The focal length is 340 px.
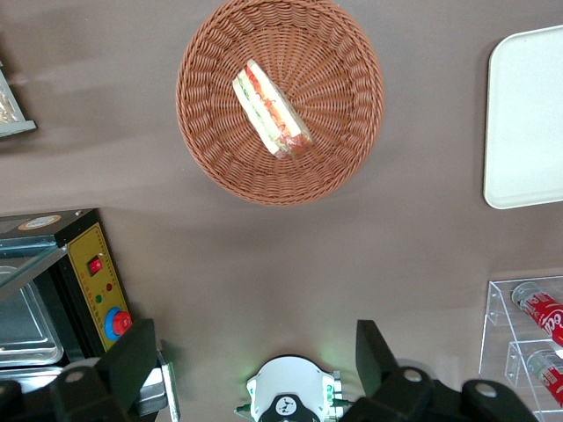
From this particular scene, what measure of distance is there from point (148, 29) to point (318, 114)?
28.2 centimetres

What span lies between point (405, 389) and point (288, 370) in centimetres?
62.8

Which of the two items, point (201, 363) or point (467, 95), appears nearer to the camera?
point (467, 95)

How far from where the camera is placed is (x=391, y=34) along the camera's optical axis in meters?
0.49

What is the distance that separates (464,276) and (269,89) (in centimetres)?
48.6

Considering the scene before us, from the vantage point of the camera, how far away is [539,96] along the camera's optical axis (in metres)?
0.51

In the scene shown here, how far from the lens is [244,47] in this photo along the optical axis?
1.617 feet

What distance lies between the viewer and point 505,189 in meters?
0.56

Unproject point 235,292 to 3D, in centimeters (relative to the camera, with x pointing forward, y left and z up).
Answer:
(66.4, 9.5, -14.9)

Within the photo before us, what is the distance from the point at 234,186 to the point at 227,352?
1.273 ft

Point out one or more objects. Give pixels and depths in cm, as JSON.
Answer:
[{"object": "tray", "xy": [523, 114], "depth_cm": 52.1}, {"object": "basket", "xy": [280, 180], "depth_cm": 55.6}, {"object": "sandwich", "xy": [270, 110], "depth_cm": 44.3}]

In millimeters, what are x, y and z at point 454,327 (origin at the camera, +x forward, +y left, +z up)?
(672, -338, -222)

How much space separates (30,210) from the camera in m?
0.62

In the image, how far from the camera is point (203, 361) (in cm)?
73.3

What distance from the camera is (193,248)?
2.074ft

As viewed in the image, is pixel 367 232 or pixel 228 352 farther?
pixel 228 352

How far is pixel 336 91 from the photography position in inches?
20.08
